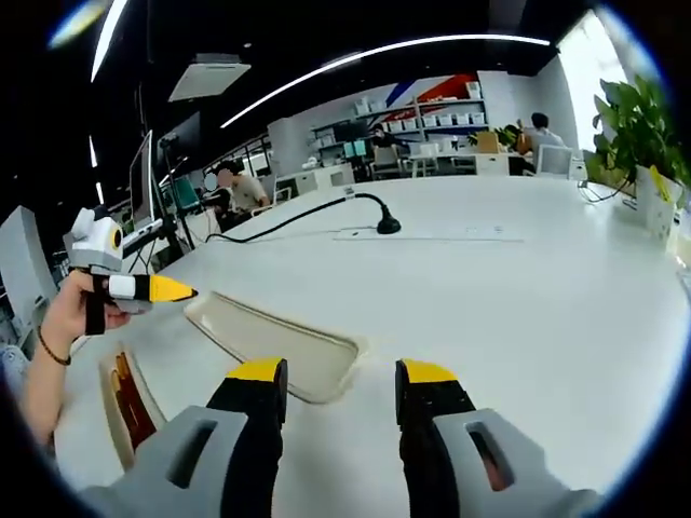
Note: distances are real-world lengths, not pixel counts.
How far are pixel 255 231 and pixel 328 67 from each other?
382.8 centimetres

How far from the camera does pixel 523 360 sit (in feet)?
0.33

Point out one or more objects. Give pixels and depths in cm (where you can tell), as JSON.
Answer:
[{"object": "compartmented cutlery case", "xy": [129, 405]}, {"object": "tray", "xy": [274, 340], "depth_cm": 17.8}, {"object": "potted plant", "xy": [644, 140]}, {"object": "black cable", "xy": [320, 207]}]

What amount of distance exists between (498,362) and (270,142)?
5984mm

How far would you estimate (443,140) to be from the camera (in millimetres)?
2368

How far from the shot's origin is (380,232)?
1.125ft

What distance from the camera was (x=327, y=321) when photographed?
0.19 meters

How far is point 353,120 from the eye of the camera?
4379 mm

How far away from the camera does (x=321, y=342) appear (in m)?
0.17

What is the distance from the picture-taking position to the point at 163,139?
3.864 ft

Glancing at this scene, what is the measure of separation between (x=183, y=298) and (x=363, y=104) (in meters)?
5.24

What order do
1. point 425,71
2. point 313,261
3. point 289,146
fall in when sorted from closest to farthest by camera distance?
point 313,261
point 425,71
point 289,146

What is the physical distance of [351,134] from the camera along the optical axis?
133.31 inches

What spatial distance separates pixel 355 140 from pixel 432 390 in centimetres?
389.7

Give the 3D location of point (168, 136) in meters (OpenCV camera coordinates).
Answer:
(-1.362, -0.963, 1.212)

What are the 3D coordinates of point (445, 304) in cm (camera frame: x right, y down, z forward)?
(8.5, 3.8, 17.2)

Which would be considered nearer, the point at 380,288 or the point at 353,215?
the point at 380,288

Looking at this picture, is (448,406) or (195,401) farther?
(195,401)
